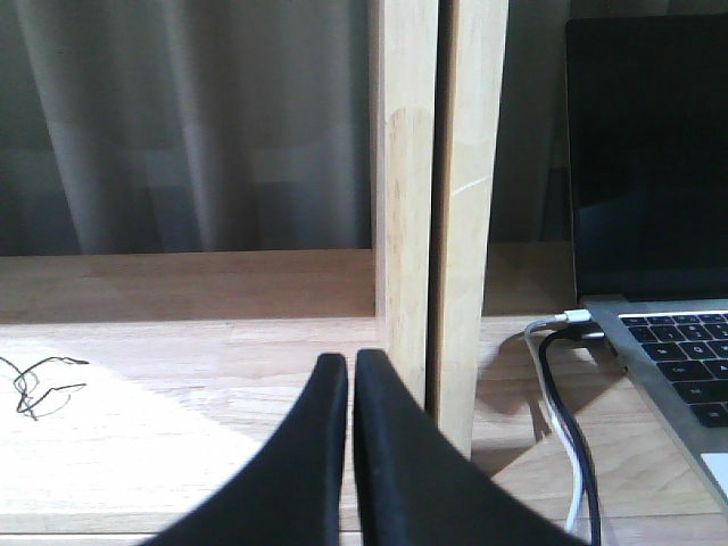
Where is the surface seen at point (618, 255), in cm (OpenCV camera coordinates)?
(20.4, 0.5, 43.2)

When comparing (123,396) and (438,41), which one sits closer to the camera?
(438,41)

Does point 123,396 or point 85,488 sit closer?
point 85,488

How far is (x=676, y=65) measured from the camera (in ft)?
1.41

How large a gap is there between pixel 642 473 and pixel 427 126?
229 mm

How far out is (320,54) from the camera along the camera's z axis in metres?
0.54

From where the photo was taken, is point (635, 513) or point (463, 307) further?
point (635, 513)

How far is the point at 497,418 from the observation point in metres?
0.34

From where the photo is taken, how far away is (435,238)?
236mm

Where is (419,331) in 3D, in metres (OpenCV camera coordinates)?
(0.029, 0.035, 0.238)

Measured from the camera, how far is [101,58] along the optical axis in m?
0.54

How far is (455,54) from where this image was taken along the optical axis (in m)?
0.19

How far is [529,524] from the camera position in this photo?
60 mm

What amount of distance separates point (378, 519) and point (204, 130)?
0.55m

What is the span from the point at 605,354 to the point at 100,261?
1.466 ft

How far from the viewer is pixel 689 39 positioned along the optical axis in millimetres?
430

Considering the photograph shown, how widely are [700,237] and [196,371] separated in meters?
0.39
